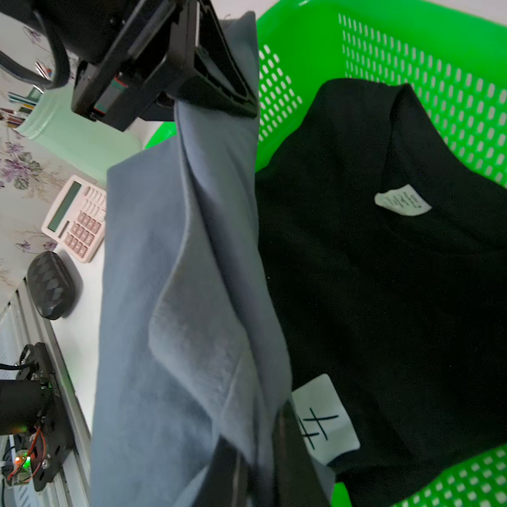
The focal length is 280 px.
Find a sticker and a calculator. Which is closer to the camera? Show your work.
Sticker: pixel (326, 428), depth ≈ 19.1 cm
Calculator: pixel (73, 226), depth ≈ 51.4 cm
Depths: 19.1 < 51.4
Closer to the camera: sticker
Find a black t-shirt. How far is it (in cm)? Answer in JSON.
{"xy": [467, 315], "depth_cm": 17.7}
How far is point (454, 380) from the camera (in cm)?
17.1
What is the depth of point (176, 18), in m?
0.13
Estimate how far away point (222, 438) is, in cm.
7.8
